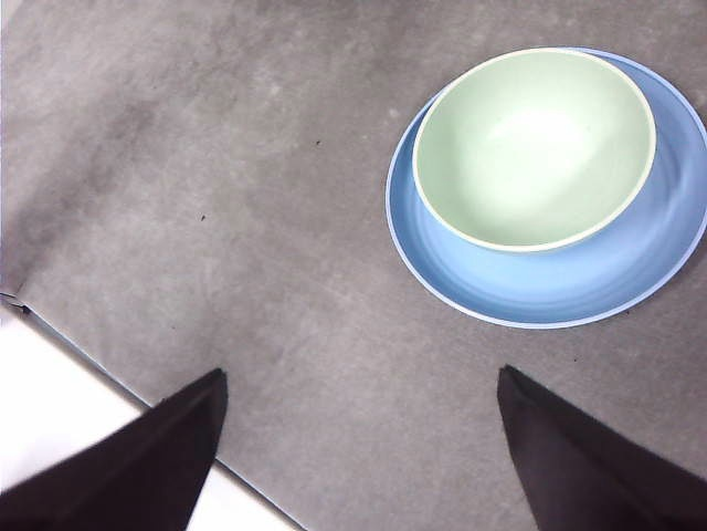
[request] If arms enter from the left and right edges of the photo and the nearer arm always does the grasp, should the left arm take the plate at pixel (574, 289)?
[reply] No.
[request] When the plate at pixel (574, 289) is dragged toward the photo's centre, which side of it leads, right or left?
[reply] Left.
